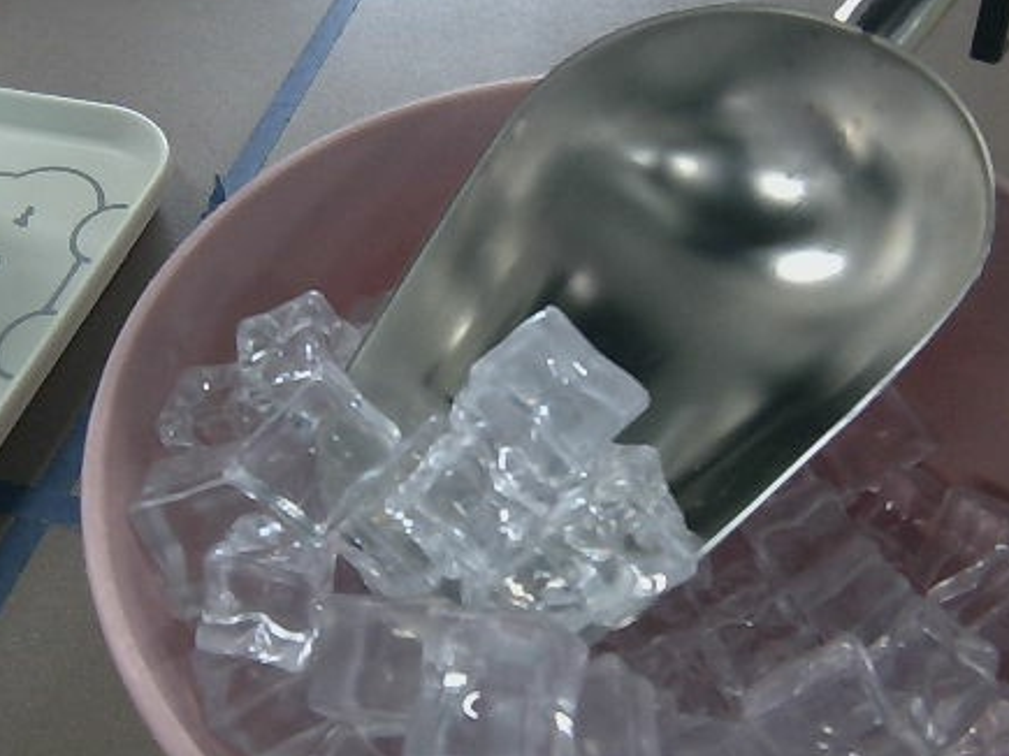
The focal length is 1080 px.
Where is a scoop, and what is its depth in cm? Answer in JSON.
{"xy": [741, 191], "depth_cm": 20.6}
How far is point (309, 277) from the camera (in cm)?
24.4
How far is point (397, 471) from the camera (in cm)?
19.4
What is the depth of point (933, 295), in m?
0.194
